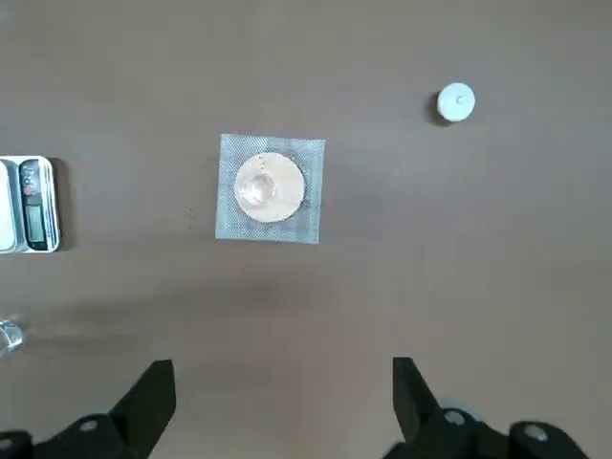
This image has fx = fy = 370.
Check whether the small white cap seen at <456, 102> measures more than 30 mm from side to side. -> yes
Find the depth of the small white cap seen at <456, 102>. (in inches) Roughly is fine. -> 20 in
